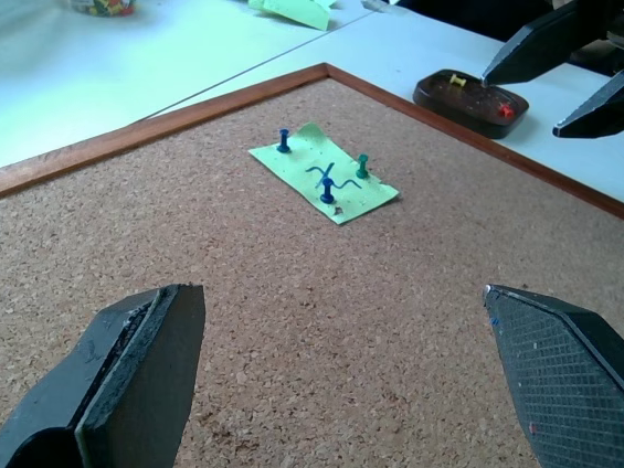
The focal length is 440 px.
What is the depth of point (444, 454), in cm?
14.7
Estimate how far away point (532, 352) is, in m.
0.086
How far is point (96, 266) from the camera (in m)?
0.179
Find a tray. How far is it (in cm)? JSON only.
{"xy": [473, 102], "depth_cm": 37.1}
